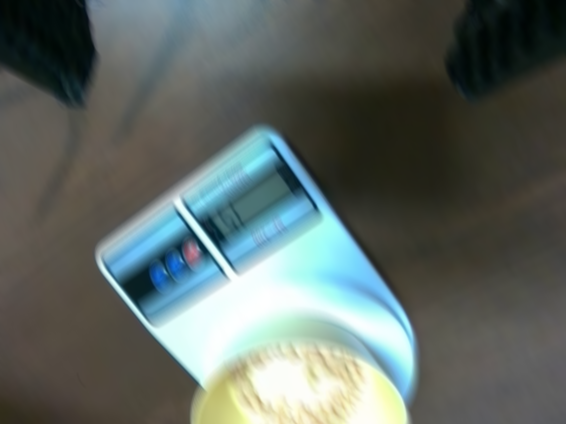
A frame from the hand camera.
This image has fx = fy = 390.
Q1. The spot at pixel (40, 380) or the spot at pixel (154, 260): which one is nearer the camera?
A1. the spot at pixel (154, 260)

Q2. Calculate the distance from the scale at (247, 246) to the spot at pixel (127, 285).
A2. 3.5 inches

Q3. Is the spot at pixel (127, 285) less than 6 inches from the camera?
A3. no

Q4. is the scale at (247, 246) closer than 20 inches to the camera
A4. yes

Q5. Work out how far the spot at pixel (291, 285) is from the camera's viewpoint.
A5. 9.5 inches

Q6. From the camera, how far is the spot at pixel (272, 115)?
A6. 9.2 inches

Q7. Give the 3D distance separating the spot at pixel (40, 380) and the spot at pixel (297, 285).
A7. 9.5 inches

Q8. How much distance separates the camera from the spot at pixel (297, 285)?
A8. 9.4 inches

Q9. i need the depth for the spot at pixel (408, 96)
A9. 9.0 inches

